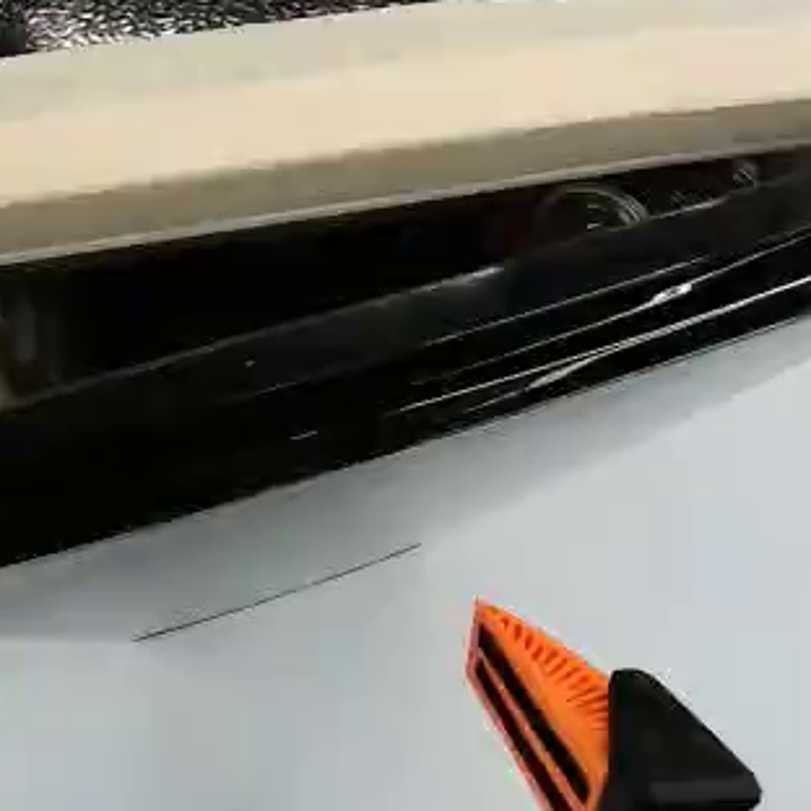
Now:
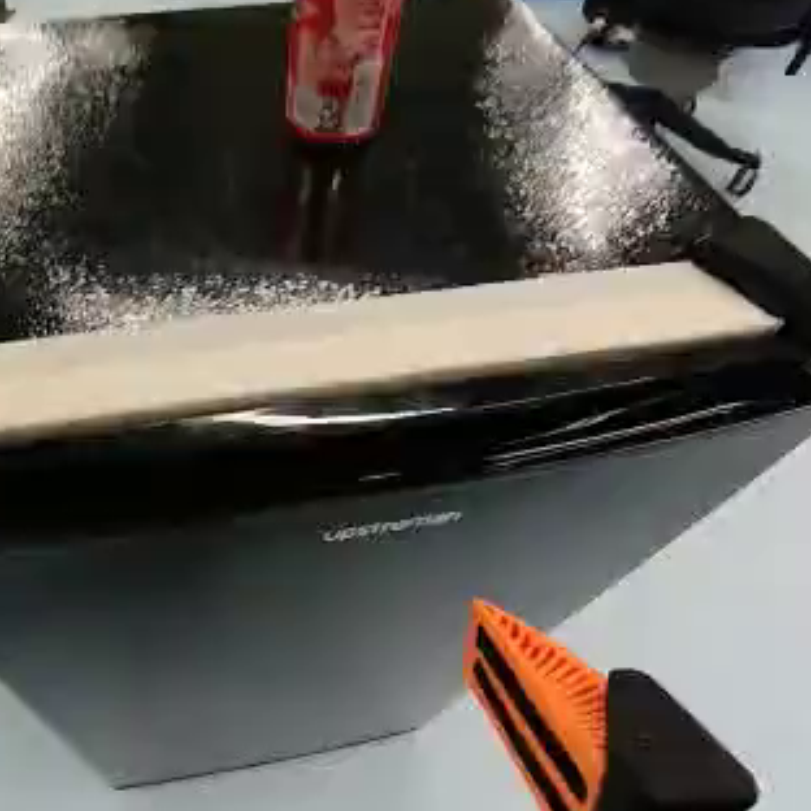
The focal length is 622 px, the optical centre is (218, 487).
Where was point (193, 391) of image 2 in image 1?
[193, 154]
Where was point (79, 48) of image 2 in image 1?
out of view
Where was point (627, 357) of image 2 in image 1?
out of view
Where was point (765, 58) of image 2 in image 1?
out of view
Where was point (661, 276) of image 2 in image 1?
out of view
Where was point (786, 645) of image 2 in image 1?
out of view
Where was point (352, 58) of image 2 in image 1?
out of view
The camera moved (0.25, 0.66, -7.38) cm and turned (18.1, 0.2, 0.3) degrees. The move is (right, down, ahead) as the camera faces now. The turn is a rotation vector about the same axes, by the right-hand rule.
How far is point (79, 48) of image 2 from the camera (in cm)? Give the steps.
In image 1: out of view, so can't triangulate
Depth ≈ 45.0 cm
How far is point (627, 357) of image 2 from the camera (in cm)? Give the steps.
In image 1: out of view, so can't triangulate
Depth ≈ 28.9 cm
